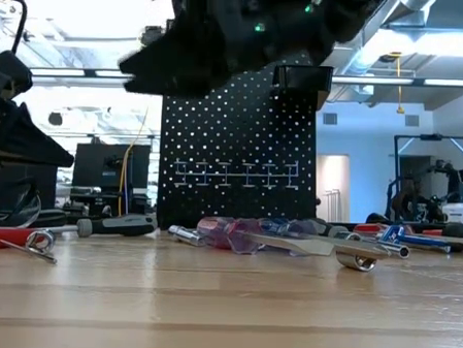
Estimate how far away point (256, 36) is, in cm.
32.6
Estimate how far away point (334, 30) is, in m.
0.368
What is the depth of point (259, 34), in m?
0.326
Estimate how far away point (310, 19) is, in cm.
33.9
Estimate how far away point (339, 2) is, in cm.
34.0
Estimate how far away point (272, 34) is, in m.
0.331
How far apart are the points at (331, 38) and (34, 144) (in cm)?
34.3
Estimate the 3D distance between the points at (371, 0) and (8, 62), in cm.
39.2
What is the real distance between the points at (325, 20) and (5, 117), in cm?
35.3
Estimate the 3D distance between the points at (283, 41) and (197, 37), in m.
0.105
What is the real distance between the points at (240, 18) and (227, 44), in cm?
2.3
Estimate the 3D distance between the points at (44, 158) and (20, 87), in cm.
10.3
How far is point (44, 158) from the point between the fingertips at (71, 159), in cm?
3.1
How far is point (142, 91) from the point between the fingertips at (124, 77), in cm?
3.4
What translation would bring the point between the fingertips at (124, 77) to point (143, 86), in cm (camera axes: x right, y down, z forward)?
1.1, -0.2, 3.3
